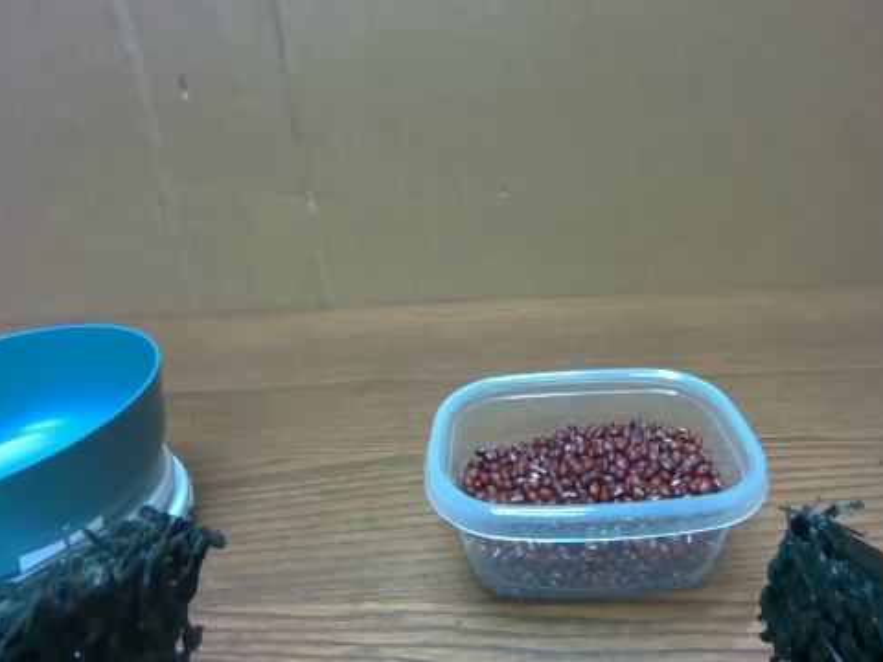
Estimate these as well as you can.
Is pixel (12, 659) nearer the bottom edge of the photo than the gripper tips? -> Yes.
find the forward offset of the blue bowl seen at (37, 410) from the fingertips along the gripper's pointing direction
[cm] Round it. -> 24 cm.
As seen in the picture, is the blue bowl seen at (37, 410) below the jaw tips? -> No.
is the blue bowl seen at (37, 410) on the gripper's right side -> No.
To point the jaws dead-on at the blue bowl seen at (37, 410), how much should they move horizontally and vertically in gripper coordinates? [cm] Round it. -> Left by 28 cm, down by 13 cm.
